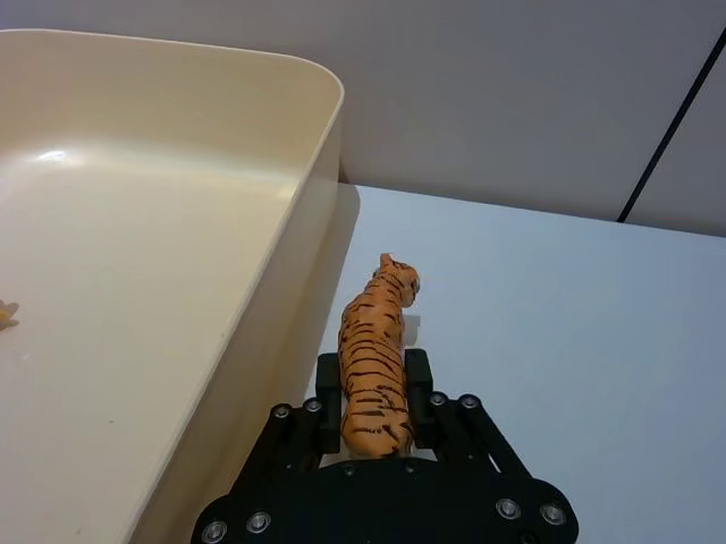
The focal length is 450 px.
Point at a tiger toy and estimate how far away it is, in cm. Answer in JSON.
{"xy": [376, 333], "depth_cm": 16.5}
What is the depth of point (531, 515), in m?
0.102
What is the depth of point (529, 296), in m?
0.246
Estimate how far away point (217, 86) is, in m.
0.270
